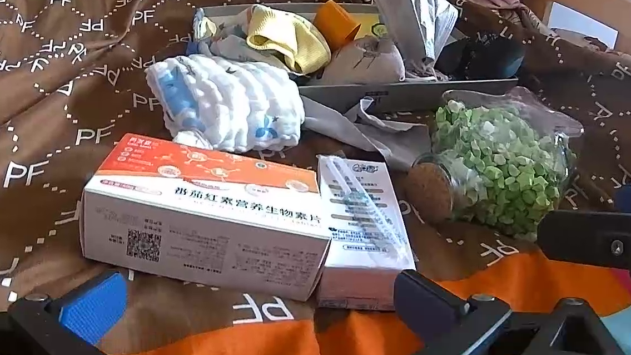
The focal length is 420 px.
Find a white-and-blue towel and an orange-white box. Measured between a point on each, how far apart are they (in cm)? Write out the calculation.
White-and-blue towel: at (228, 104), depth ≈ 32.5 cm
Orange-white box: at (205, 221), depth ≈ 20.2 cm
Offset in the image plane ≈ 7.8 cm
Depth offset = 32.5 - 20.2 = 12.3 cm
Straight-line distance = sqrt(offset in the image plane^2 + depth offset^2) = sqrt(7.8^2 + 12.3^2) = 14.6 cm
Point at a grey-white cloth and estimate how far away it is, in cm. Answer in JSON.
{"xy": [361, 124], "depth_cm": 34.8}
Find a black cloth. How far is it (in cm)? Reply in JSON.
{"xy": [481, 57], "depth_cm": 43.7}
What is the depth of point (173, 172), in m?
0.229
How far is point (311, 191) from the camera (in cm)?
24.8
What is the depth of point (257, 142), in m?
0.336
